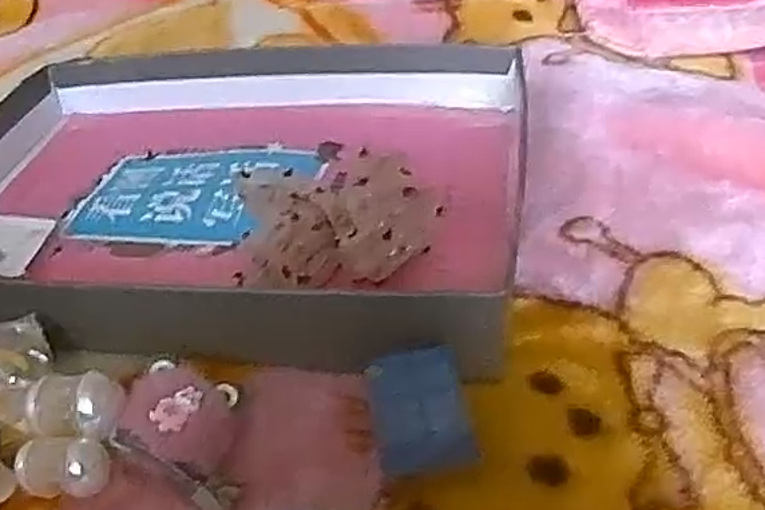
Question: relative to the grey shallow box @ [179, 309], is the small blue box @ [423, 416] down or up in the photo
Answer: Down

Question: left or right: which way does the small blue box @ [423, 416] go to reach the grey shallow box @ [179, 309]?
Answer: Left

Question: Based on the image, is the small blue box @ [423, 416] more than 0.54 inches across?
Answer: Yes

